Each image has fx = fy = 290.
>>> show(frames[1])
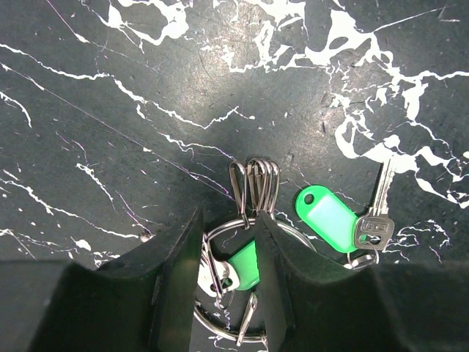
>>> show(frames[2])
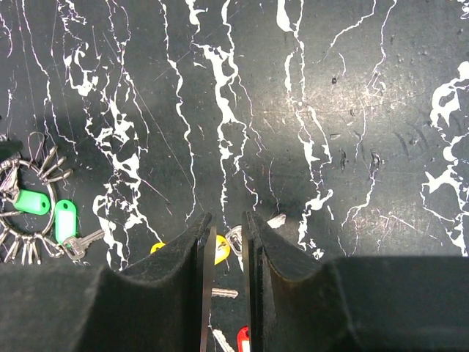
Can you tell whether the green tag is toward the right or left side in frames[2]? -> left
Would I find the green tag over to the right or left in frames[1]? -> right
